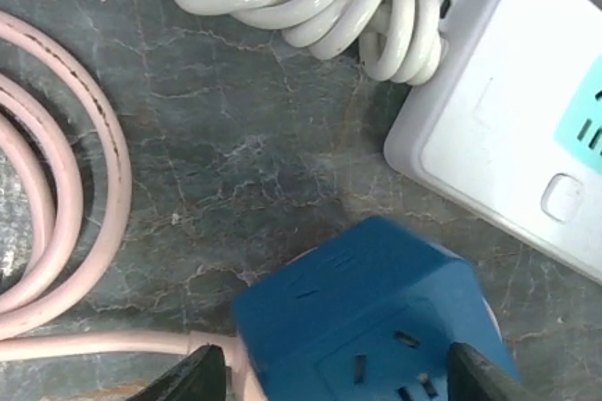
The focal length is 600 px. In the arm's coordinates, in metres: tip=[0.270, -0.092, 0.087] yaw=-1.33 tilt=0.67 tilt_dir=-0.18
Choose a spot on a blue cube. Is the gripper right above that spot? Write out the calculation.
Blue cube: pixel (368, 368)
Going straight down, the gripper lands at: (333, 360)
Gap right in the picture ≈ 0.006 m
Gap up in the picture ≈ 0.001 m
Picture right, in the arm's axes = (cos(yaw), sin(yaw)) = (cos(-1.33), sin(-1.33)) = (0.238, -0.971)
Picture up, in the arm's axes = (-sin(yaw), cos(yaw)) = (0.971, 0.238)
Move = gap right · picture right + gap up · picture up = 0.006 · (0.238, -0.971) + 0.001 · (0.971, 0.238) = (0.002, -0.006) m
Target = tip + move = (0.270, -0.092) + (0.002, -0.006) = (0.272, -0.098) m
Length of the move = √(0.002² + (-0.006)²) = 0.006 m
Lined up (within 0.02 m)? 0.006 < 0.02, so yes
